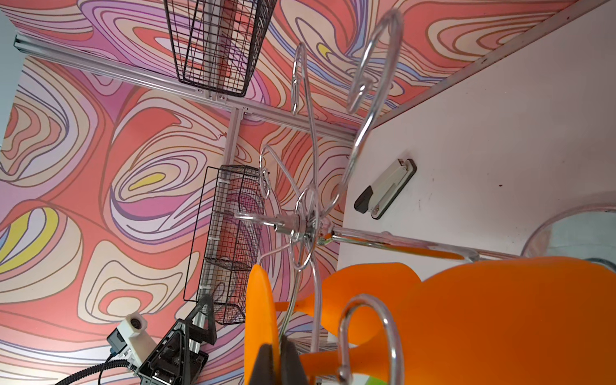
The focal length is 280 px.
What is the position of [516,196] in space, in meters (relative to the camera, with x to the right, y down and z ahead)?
(0.273, 0.006, 0.407)

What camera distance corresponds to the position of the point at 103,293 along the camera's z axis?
26.07 inches

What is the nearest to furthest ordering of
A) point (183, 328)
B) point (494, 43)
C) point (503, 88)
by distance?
point (183, 328), point (503, 88), point (494, 43)

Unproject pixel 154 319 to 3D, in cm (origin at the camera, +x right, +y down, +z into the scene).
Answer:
(-42.3, 32.5, 69.9)

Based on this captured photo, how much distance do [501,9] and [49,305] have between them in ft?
3.538

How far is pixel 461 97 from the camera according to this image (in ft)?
1.738

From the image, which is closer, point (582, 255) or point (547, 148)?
point (582, 255)

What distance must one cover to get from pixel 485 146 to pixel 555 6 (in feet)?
0.596

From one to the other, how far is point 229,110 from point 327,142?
0.328 m

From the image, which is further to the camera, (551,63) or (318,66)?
(318,66)

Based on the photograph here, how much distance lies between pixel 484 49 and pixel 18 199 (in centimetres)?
106.2

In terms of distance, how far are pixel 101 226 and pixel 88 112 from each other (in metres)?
0.293

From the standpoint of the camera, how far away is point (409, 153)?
2.075 feet

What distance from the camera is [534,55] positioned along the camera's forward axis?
1.404ft

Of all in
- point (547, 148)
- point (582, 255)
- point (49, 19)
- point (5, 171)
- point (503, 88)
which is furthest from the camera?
point (5, 171)

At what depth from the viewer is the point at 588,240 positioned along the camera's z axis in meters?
0.318

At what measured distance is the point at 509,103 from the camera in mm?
447

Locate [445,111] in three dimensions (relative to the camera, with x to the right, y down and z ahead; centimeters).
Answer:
(25.1, -14.0, 55.9)

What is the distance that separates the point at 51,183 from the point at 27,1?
0.387 meters

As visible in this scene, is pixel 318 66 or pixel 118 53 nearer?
pixel 318 66

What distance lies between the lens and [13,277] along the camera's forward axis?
1.952ft

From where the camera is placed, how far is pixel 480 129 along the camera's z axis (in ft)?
1.578

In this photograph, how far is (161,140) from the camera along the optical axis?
0.744m
